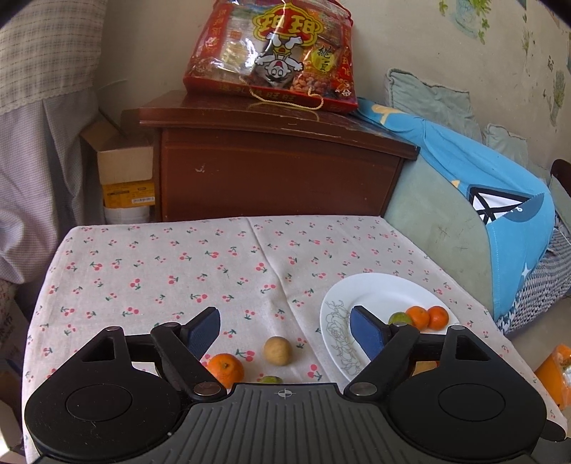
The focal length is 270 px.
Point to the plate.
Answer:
(375, 296)

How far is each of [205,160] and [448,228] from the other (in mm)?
419

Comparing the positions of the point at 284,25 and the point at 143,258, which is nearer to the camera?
the point at 143,258

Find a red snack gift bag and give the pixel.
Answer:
[275,54]

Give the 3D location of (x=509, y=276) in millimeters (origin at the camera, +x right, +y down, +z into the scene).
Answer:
(334, 43, 293)

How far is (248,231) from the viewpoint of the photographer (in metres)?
0.394

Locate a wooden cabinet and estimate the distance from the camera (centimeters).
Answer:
(278,171), 42.3 centimeters

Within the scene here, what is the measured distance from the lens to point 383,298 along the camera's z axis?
33.1cm

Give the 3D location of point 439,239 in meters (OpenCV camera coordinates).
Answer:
(0.277, -0.014, 0.425)

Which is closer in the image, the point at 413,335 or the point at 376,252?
the point at 413,335

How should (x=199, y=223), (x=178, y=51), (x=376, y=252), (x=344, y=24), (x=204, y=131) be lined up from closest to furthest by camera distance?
(x=204, y=131) → (x=199, y=223) → (x=376, y=252) → (x=344, y=24) → (x=178, y=51)

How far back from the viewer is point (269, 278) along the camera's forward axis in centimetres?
32.2

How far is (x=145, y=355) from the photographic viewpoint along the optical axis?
0.084 metres

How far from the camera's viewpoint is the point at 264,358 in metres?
0.238

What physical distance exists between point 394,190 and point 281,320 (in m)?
0.404

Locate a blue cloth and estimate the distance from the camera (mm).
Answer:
(500, 186), 301 mm

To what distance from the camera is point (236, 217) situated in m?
0.424

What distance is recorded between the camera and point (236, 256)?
0.349 meters

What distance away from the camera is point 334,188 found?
0.475 m

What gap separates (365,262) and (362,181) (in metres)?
0.174

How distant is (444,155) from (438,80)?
64.9 cm
